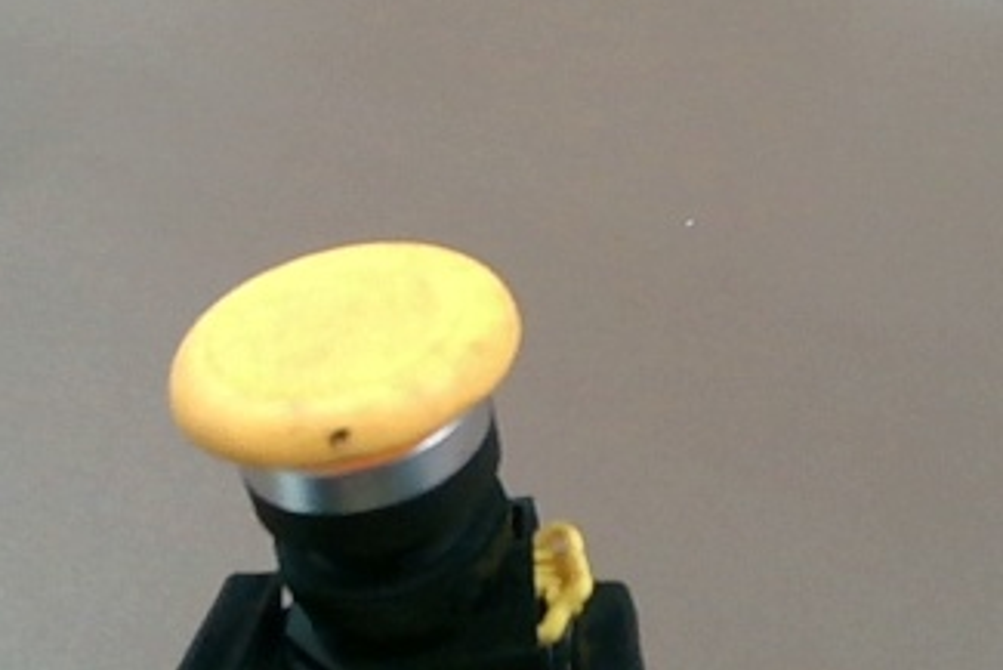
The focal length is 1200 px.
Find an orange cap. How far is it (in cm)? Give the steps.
Location: (344, 356)
Opposite edges: (172, 404), (519, 317)
Size in pixels = √((519 − 172)² + (404 − 317)²) = 358 px
Real size ≈ 3.8 cm
Depth = focal length × real size ÷ size in pixels = 1200 × 3.8 ÷ 358 = 12.7 cm
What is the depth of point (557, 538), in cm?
15.5
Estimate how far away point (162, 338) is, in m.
0.337
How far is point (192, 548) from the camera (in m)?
0.280
